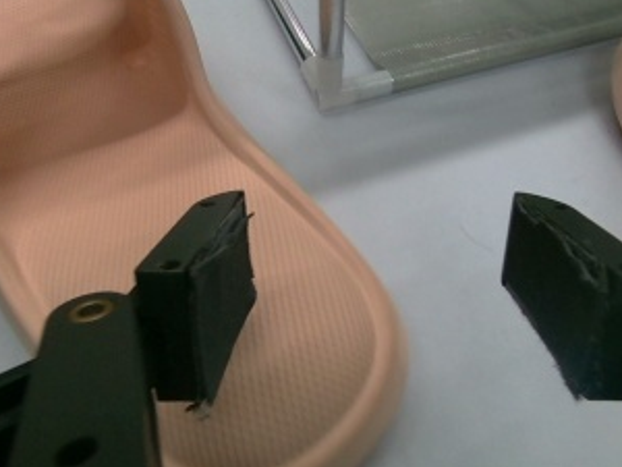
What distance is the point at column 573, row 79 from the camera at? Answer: It's 21.3 centimeters away.
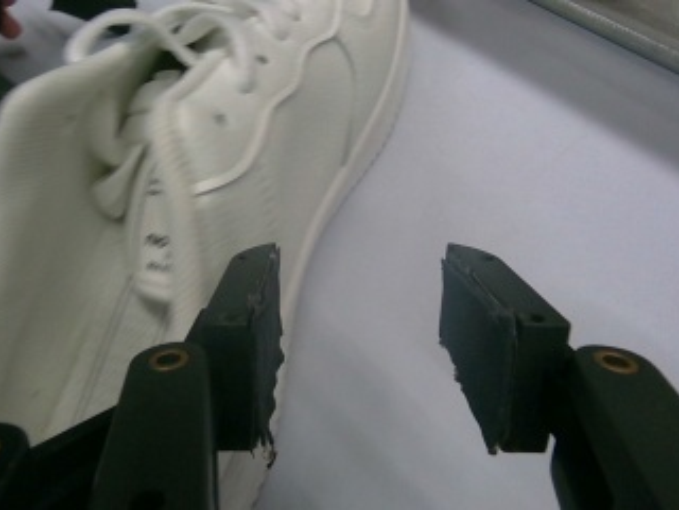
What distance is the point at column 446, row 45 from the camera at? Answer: It's 23.2 centimeters away.
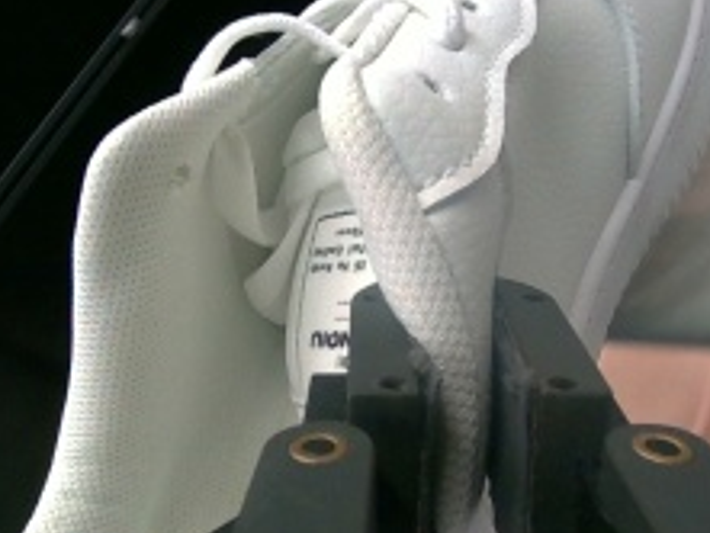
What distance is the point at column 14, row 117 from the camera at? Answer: It's 106.1 centimeters away.
